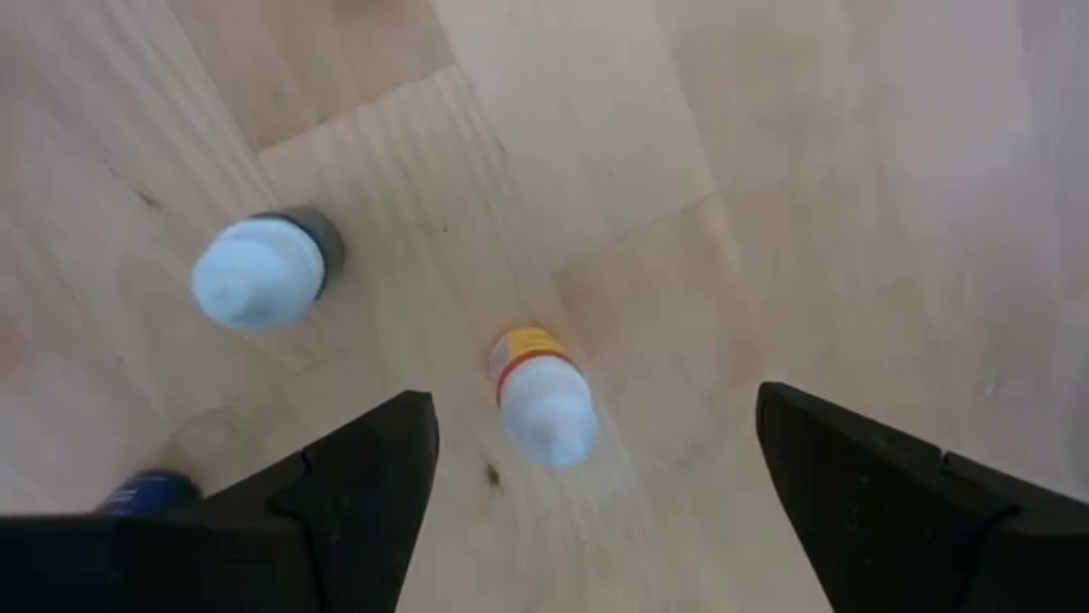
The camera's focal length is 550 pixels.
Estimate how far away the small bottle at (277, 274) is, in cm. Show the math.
Physical size ≈ 1.7 cm
Edge pixels: (224, 230), (311, 303)
Size in the image = √((311 − 224)² + (303 − 230)²) = 114 px
Depth = focal length × physical size ÷ size in the image = 550 × 1.7 ÷ 114 = 8.2 cm
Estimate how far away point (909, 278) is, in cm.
14.9
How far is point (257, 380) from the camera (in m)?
0.125
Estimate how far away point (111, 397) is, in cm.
11.9
